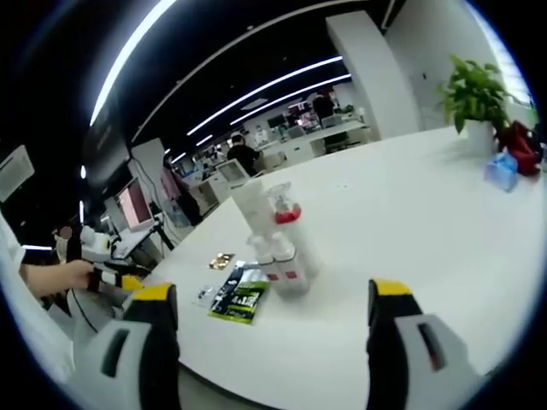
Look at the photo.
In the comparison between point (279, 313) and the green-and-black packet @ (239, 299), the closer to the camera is point (279, 313).
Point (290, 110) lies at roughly 449.8 centimeters from the camera.
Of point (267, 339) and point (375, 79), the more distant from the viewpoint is point (375, 79).
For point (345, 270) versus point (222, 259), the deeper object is point (222, 259).
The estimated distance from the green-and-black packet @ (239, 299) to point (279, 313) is 9.0 centimeters.
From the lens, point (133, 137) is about 325.4 centimeters away.
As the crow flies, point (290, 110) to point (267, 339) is 515.4 centimeters.
